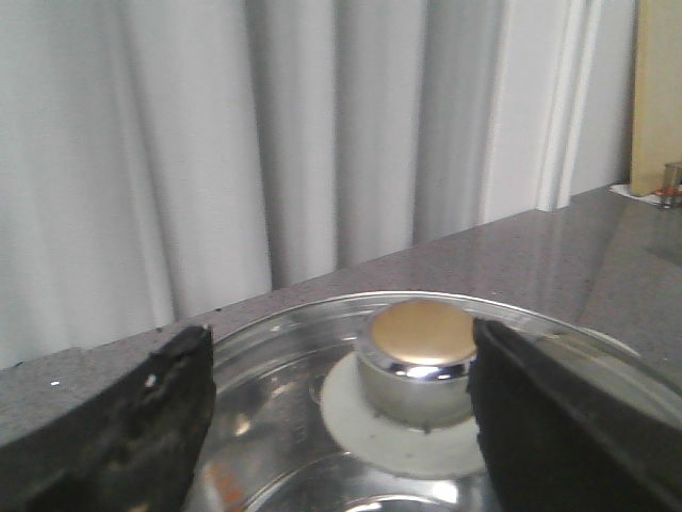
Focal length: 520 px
For this image, determine the depth of the knob at column 421, row 357. No need to be exact.
=> Approximately 167 millimeters.
Tell me which of pixel column 187, row 448 and pixel column 343, row 129 is more distant from the lens.
=> Pixel column 343, row 129.
What is the distance between the camera and pixel column 86, row 76? No need to be exact.
=> Approximately 452 millimeters.
Pixel column 13, row 417 or pixel column 198, row 217: which one is nearer the camera?
=> Pixel column 13, row 417.
which one closer to camera, pixel column 258, row 206 or pixel column 102, row 41?
=> Pixel column 102, row 41.
